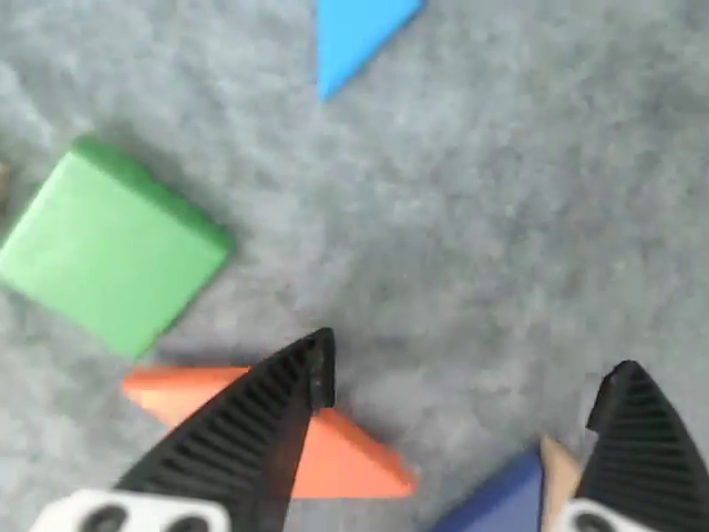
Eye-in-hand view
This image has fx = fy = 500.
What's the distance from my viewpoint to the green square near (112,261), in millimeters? Around 104 mm
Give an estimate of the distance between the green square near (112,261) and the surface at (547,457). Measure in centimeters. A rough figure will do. Around 12 cm
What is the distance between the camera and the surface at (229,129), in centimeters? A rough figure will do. Around 11 cm
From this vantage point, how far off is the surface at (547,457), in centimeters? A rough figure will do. Around 13 cm
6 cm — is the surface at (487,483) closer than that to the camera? No
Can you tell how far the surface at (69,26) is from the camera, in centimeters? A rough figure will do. Around 10 cm
